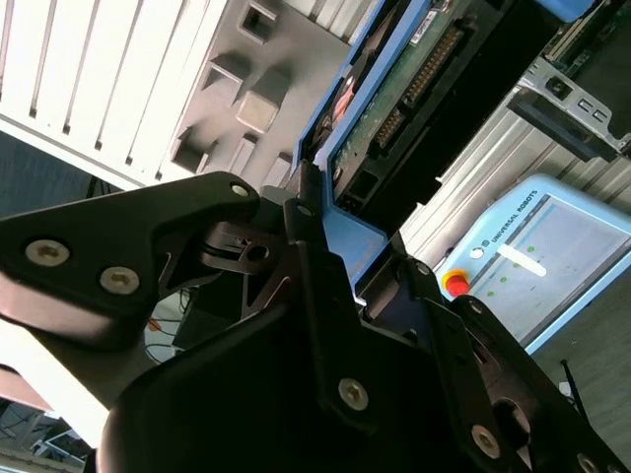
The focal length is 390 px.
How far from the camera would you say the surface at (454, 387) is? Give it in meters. Roughly 0.079 meters
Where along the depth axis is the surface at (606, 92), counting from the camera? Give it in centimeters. Roughly 34.8 centimeters
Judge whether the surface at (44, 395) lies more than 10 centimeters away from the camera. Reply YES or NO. NO
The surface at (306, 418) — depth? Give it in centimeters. Roughly 6.4 centimeters
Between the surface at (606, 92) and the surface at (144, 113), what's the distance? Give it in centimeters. Roughly 48.0 centimeters
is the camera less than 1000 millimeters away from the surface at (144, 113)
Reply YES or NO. YES
